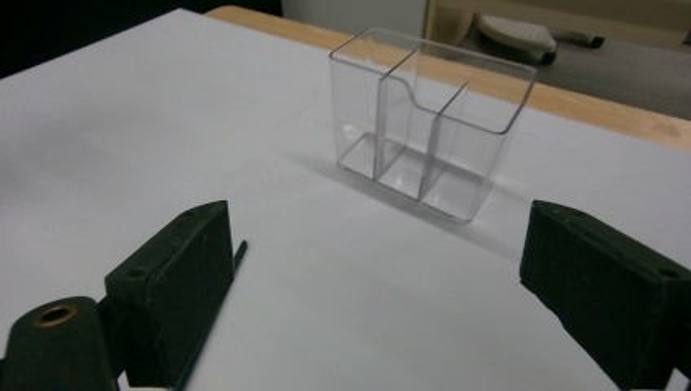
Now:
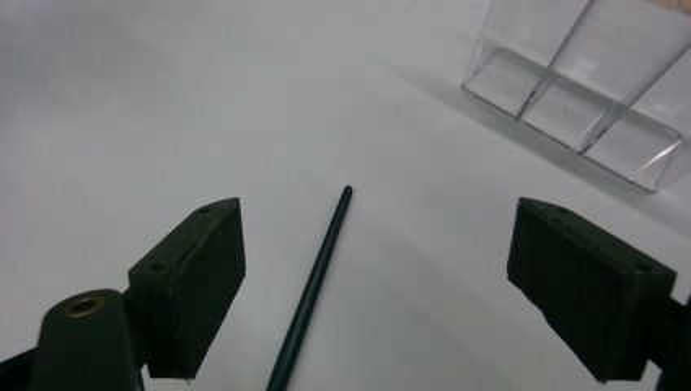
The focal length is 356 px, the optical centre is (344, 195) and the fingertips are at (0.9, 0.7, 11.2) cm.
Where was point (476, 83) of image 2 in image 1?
[347, 159]
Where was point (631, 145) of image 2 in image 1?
[452, 190]
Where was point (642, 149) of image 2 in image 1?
[460, 191]
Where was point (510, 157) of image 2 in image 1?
[370, 208]
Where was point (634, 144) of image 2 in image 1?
[455, 189]
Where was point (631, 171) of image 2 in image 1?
[453, 209]
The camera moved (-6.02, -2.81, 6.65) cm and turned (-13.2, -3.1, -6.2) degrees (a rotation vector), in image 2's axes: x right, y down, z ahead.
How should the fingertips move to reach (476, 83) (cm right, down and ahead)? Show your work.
Match in image 1: (347, 159)
Lens distortion: small
Corrected for the turn = (347, 159) rotated by (13.2, 3.1, 6.2) degrees = (376, 74)
Disparity in x = 376 − 476 = -100 px
Pixels from centre = 376 − 344 = 32 px
Depth = (focal length × move right − pixels from centre × move ahead) / disparity = (356 × (-6.02) − 32 × 6.65) / (-100) = (-2143.12 − 212.8) / (-100) = -2355.92 / (-100) = 23.6 cm
Right of the camera = (x − centre x) × depth / focal length = (476 − 344) × 23.6 / 356 = 8.8 cm
Down from the camera = (y − centre y) × depth / focal length = (83 − 195) × 23.6 / 356 = -7.4 cm
Offset = (right, down, depth) − fingertips = (8.8, -7.4, 23.6) − (0.9, 0.7, 11.2) = (7.9, -8.1, 12.4) cm
Between the fingers? no
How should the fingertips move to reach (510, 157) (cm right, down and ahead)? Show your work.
Match in image 1: (370, 208)
Lens distortion: small
Corrected for the turn = (370, 208) rotated by (13.2, 3.1, 6.2) degrees = (393, 129)
Disparity in x = 393 − 510 = -117 px
Pixels from centre = 393 − 344 = 49 px
Depth = (focal length × move right − pixels from centre × move ahead) / disparity = (356 × (-6.02) − 49 × 6.65) / (-117) = (-2143.12 − 325.85) / (-117) = -2468.97 / (-117) = 21.1 cm
Right of the camera = (x − centre x) × depth / focal length = (510 − 344) × 21.1 / 356 = 9.8 cm
Down from the camera = (y − centre y) × depth / focal length = (157 − 195) × 21.1 / 356 = -2.3 cm
Offset = (right, down, depth) − fingertips = (9.8, -2.3, 21.1) − (0.9, 0.7, 11.2) = (8.9, -3.0, 9.9) cm
Between the fingers? no
